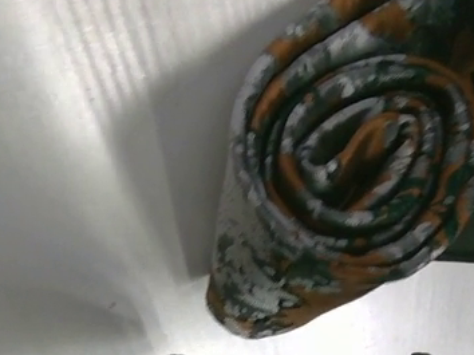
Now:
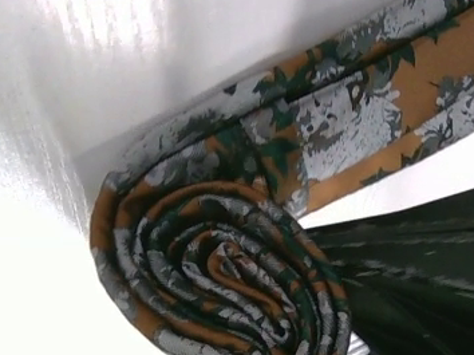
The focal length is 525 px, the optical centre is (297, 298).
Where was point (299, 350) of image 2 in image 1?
moved
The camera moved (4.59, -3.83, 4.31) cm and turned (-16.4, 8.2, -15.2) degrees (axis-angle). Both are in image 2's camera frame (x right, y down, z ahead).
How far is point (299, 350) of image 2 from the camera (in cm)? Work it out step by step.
In image 1: it moved, so can't triangulate
Depth ≈ 11.9 cm
